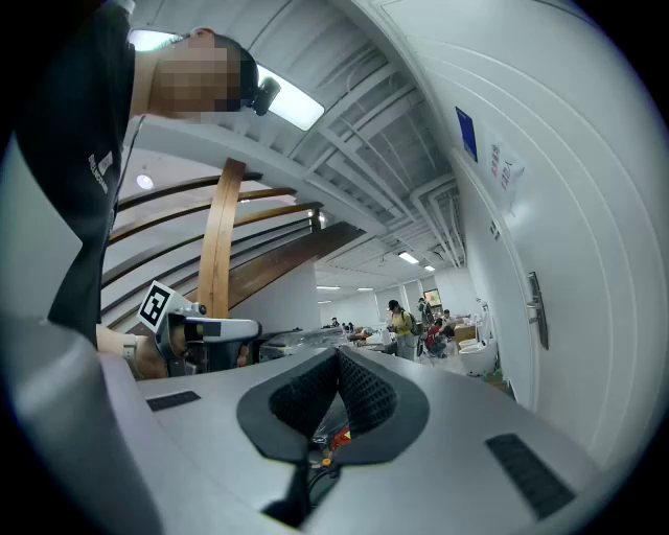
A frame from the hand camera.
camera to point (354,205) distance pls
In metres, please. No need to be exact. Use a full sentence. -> Looking through the camera, point (354,205) is about 1.89 metres away.
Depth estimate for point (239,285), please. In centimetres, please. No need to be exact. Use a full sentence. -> From the lens, point (239,285) is about 93 centimetres away.
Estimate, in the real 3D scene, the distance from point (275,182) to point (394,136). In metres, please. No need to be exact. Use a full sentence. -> Measured in 3D, the distance from point (275,182) to point (394,136) is 1.21 metres.
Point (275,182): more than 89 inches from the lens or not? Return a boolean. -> False
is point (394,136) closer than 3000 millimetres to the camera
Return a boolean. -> True
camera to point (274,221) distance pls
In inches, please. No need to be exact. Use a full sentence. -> Along the camera's viewing axis, point (274,221) is 115 inches out.
